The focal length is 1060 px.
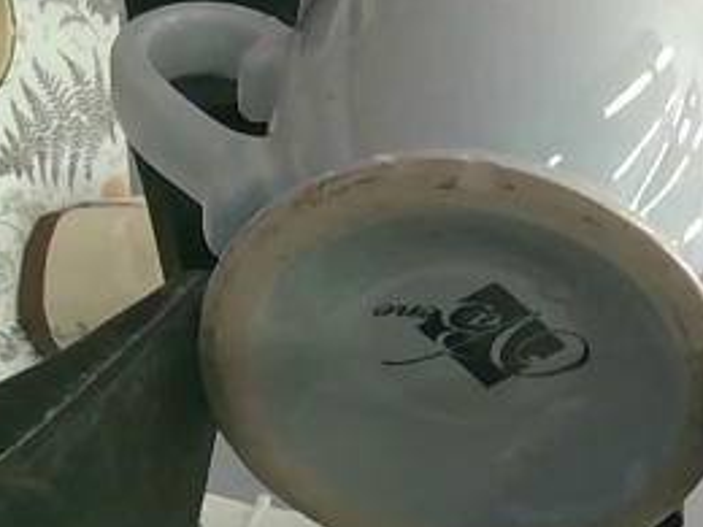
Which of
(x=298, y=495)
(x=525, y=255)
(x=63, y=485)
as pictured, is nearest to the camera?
(x=63, y=485)

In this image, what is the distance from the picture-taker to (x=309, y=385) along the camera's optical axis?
0.461 feet

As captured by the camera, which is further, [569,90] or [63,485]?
[569,90]

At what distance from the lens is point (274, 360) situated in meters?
0.138

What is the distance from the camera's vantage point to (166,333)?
123 mm

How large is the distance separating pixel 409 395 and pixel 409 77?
4.3 centimetres

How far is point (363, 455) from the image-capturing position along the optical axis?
0.473 feet

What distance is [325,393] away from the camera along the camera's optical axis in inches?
5.56

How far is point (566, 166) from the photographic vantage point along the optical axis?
131 mm

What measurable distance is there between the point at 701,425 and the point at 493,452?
2.7cm

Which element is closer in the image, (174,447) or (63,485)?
(63,485)

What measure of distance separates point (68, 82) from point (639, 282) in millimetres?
713

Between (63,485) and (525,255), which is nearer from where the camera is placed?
(63,485)

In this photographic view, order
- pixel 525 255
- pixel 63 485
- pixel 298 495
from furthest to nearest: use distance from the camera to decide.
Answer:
pixel 298 495 > pixel 525 255 > pixel 63 485

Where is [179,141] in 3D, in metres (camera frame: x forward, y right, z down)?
(0.178, -0.028, -0.020)

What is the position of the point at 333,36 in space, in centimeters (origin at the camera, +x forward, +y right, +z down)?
(16.1, -0.2, -3.5)

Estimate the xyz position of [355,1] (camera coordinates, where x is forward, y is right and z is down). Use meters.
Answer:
(0.163, 0.001, -0.041)

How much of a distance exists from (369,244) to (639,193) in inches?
1.48

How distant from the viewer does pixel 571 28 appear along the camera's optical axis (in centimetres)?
14.4

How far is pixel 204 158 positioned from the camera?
0.174m

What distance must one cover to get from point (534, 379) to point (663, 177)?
0.033 m

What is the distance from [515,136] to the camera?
0.132 m

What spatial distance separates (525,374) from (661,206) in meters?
0.029
